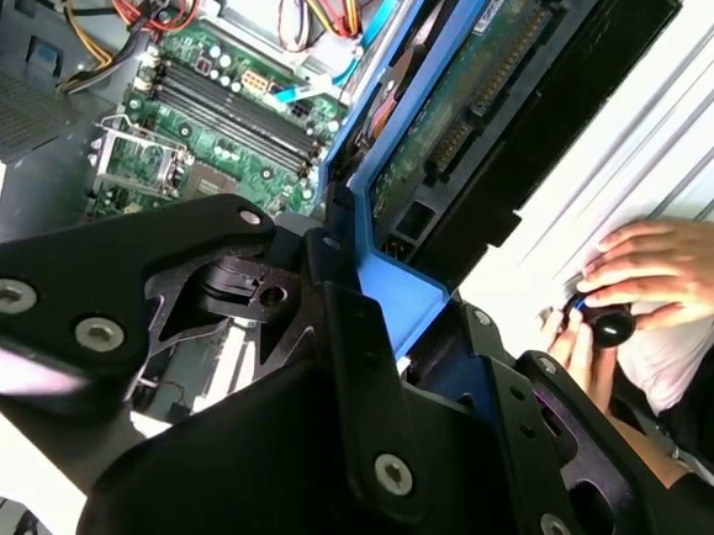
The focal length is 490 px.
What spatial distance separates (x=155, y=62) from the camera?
363 millimetres

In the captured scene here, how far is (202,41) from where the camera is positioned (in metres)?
0.370

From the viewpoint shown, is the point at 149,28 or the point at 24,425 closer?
the point at 24,425

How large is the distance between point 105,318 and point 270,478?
0.107ft

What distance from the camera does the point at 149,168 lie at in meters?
0.418

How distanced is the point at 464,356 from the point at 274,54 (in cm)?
33.8

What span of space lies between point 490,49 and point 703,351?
0.885 metres

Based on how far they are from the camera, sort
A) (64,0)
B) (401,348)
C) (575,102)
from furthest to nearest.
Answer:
1. (64,0)
2. (401,348)
3. (575,102)

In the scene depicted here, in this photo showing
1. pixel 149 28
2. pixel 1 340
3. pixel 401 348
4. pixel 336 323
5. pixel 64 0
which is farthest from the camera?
pixel 149 28

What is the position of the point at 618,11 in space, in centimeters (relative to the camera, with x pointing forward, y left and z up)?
(10.2, -5.5, 5.3)

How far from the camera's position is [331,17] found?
31.9 cm

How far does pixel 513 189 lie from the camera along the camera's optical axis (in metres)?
0.122

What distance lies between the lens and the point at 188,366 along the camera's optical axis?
1.381ft

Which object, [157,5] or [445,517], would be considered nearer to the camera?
[445,517]

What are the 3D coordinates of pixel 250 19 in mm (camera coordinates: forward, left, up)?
(371, 81, 191)

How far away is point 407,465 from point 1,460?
0.184ft

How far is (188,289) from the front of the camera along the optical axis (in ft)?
0.336

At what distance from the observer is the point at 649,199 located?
453 millimetres

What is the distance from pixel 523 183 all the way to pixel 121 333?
0.096m

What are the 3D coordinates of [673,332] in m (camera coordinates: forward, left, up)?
(0.783, -0.510, -0.104)

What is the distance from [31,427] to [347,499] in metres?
0.042

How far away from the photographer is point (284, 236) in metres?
0.118
